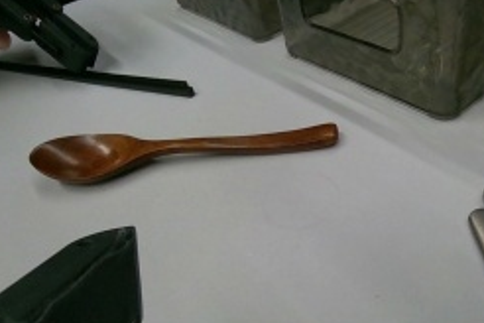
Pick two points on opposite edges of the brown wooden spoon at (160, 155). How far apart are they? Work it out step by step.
True size ≈ 17.1 cm
Edges: (30, 162), (321, 148)
Size in pixels = sqrt((321 - 30)^2 + (162 - 148)^2) = 291 px
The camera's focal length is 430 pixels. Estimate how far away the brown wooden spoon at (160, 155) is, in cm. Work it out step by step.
Distance from the camera = focal length * true size / size in pixels = 430 * 17.1 / 291 = 25.3 cm
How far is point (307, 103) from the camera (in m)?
0.275
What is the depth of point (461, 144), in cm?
22.4
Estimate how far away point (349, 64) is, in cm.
27.4
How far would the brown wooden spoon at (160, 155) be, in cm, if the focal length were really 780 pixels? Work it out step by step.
Distance from the camera = focal length * true size / size in pixels = 780 * 17.1 / 291 = 45.8 cm
